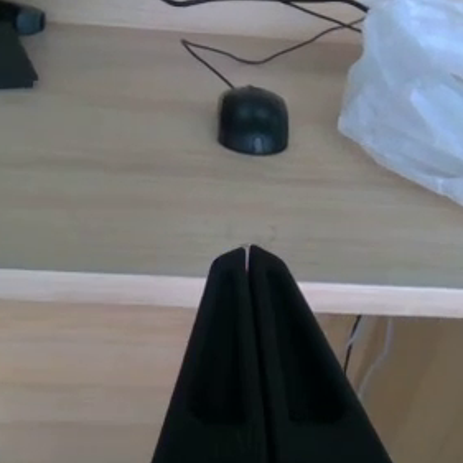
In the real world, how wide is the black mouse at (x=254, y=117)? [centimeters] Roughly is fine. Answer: about 5 centimeters
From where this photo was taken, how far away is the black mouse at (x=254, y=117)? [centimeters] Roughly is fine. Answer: about 37 centimeters
